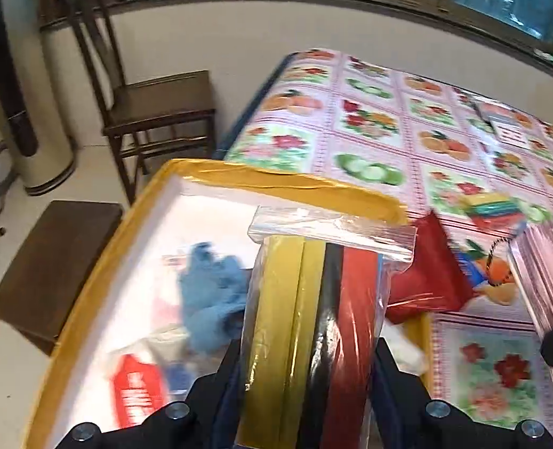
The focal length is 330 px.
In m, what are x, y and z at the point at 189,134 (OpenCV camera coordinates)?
(-0.351, -0.367, 1.261)

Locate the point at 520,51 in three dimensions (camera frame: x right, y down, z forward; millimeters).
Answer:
(1005, -790, 978)

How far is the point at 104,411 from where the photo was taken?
0.17 meters

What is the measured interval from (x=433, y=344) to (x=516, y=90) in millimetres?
1467

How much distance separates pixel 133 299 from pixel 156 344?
0.301 feet

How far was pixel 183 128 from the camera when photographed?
1239 millimetres

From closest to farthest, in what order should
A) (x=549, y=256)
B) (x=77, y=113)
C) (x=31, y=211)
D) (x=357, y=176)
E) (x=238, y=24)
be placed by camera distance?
(x=549, y=256) → (x=357, y=176) → (x=238, y=24) → (x=31, y=211) → (x=77, y=113)

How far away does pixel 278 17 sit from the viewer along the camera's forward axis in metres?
1.17

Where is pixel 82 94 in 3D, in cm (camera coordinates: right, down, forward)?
(-108.7, -75.3, 150.8)

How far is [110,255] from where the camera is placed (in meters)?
0.22

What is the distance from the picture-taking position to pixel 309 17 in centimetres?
114.7

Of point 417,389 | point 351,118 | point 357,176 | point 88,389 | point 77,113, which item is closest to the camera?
point 417,389

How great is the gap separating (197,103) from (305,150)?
0.84 meters

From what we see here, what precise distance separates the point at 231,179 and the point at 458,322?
0.792 feet

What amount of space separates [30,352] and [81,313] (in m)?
1.13

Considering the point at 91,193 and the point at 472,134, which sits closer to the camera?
the point at 472,134

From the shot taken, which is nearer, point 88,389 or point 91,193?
point 88,389

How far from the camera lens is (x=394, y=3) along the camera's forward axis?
103.7cm

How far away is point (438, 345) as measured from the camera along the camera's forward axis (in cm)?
22.7

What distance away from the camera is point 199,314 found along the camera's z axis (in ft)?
0.54

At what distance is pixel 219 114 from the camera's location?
1.51 m

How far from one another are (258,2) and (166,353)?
1386 mm

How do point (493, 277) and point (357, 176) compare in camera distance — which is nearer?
point (493, 277)
